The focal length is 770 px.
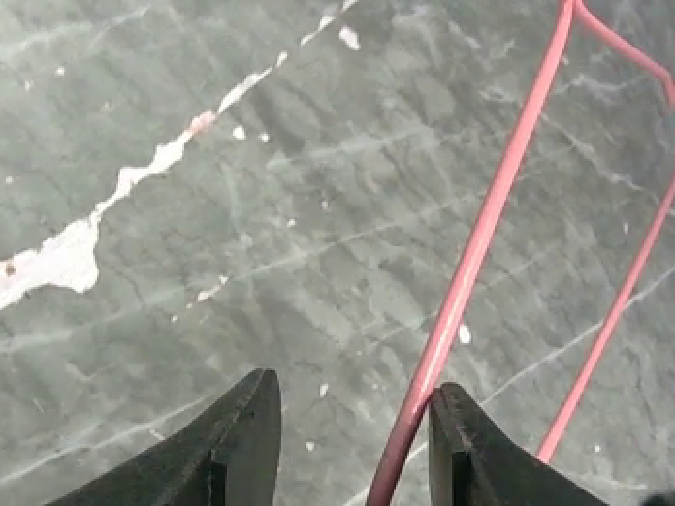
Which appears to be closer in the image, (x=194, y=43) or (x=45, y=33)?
(x=45, y=33)

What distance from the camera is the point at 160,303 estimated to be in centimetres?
20.6

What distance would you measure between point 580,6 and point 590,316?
146 mm

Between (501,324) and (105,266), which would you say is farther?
(501,324)

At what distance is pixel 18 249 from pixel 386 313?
11.8 cm

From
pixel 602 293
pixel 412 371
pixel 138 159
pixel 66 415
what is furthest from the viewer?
pixel 602 293

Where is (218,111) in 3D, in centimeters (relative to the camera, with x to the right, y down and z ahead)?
(-3.4, -4.1, 22.6)

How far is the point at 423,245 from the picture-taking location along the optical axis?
10.72 inches

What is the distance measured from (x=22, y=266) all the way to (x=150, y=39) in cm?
7.3

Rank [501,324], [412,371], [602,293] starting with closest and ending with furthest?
[412,371]
[501,324]
[602,293]

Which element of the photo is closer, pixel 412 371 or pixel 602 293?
pixel 412 371

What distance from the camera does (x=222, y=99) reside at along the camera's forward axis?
227 mm

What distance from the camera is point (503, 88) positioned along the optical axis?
1.030ft

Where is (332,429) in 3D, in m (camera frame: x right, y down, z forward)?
(-0.001, 0.055, 0.236)

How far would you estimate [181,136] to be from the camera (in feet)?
0.714

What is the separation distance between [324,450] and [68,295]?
0.296ft

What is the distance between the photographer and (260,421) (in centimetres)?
12.7

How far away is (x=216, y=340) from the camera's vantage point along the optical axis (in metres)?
0.215

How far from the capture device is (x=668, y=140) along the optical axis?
40.0 centimetres

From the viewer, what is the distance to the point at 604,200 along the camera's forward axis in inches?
13.88

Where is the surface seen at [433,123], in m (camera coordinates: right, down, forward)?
(0.036, -0.048, 0.285)

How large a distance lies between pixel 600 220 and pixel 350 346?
16.3cm

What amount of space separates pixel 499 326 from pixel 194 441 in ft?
0.672
